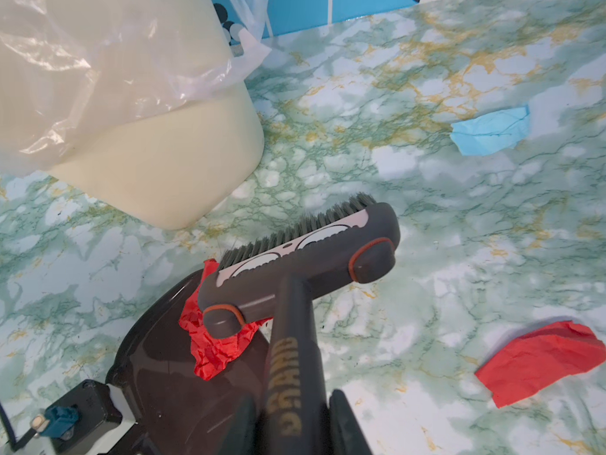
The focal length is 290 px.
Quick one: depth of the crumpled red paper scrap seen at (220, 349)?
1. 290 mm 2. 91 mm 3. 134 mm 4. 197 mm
1
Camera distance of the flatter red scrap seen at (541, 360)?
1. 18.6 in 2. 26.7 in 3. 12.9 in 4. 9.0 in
4
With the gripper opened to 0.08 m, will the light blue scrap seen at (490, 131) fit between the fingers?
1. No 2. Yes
2
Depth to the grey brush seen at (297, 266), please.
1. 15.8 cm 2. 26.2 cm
1
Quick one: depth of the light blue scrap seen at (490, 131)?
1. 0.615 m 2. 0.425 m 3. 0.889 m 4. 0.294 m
4
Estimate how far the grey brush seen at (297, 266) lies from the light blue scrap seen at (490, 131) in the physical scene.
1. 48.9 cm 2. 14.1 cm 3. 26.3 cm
3
